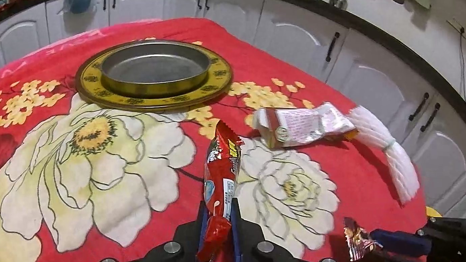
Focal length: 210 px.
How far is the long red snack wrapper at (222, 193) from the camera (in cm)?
12.3
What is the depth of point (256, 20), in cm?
77.7
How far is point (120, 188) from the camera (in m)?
0.122
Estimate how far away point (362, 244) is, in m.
0.106
